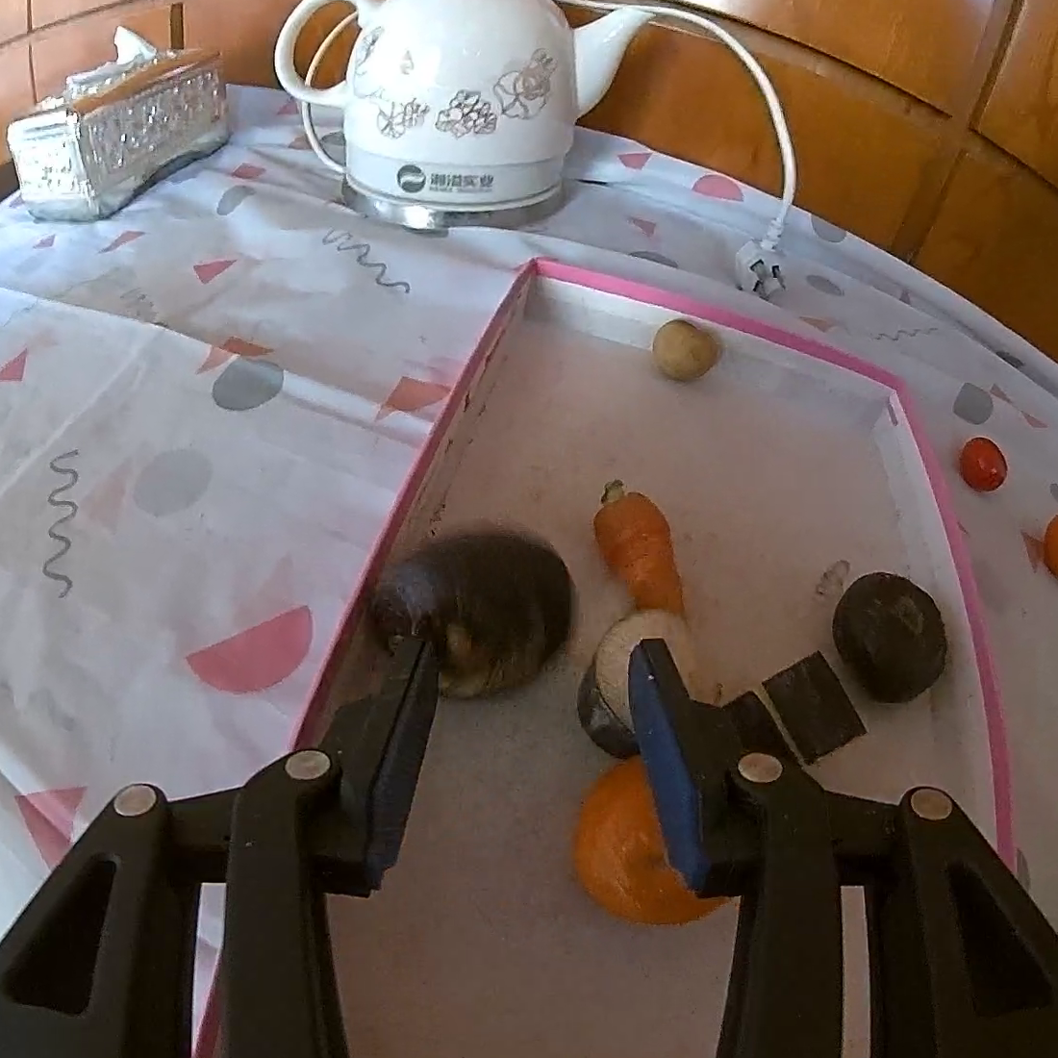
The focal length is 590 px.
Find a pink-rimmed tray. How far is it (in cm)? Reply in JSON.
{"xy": [437, 446], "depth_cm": 17.0}
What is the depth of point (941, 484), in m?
0.198
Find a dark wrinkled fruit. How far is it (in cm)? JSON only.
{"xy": [481, 611], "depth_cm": 13.4}
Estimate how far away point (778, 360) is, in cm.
24.9
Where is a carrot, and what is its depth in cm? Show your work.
Position in the image: (637, 548)
Opposite edges: (603, 559), (673, 543)
Size in the image = √((673 − 603)² + (559 − 543)²) = 72 px
True size ≈ 2.1 cm
Distance = focal length × true size / size in the image = 590 × 2.1 / 72 = 17.2 cm
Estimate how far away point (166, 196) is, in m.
0.334
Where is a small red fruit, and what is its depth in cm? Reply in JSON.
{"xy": [983, 464], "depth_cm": 24.5}
